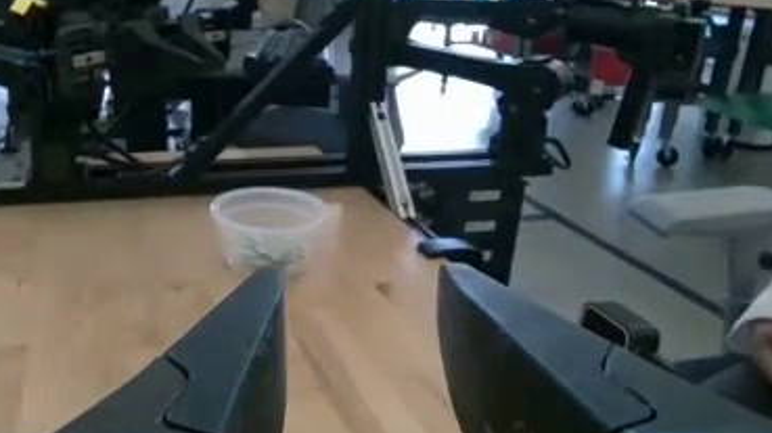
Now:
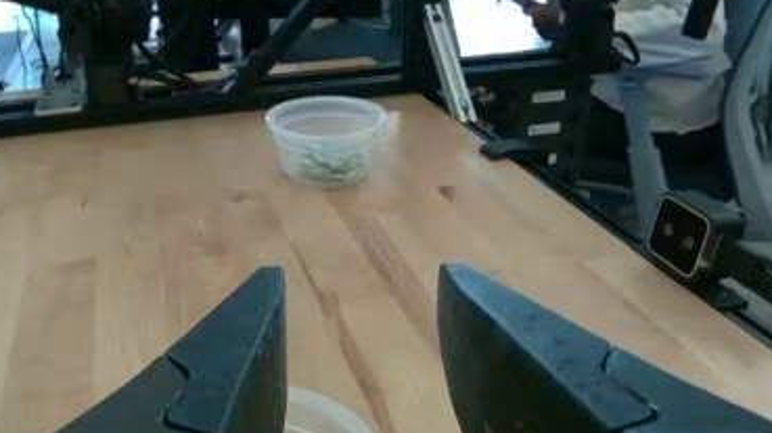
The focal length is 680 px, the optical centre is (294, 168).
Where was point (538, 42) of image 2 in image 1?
[478, 142]
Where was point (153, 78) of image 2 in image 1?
[100, 157]
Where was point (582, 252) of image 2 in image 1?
hidden
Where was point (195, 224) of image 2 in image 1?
[132, 312]
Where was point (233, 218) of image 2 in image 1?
[171, 307]
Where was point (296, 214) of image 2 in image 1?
hidden
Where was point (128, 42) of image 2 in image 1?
[78, 122]
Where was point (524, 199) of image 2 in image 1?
hidden
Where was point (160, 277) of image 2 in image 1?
[92, 367]
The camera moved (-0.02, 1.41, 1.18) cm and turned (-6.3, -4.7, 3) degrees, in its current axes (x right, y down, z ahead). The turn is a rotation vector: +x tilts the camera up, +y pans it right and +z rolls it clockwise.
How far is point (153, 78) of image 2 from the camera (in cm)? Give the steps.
Same point in image 1: (100, 157)
Lens distortion: small
Corrected for the turn = (100, 157) rotated by (6.3, 4.7, -3) degrees = (156, 91)
Parallax in y = 91 - 78 = 13 px
Pixels from centre = 91 - 168 = -77 px
Depth = (focal length × move down - pixels from centre × move ahead) / parallax = (680 × 1.41 - (-77) × 1.18) / 13 = (958.8 - (-90.86)) / 13 = 1049.66 / 13 = 80.7 cm
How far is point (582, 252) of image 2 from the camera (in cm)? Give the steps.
Same point in image 1: hidden, so can't triangulate
Depth by eye ≈ 47.7 cm
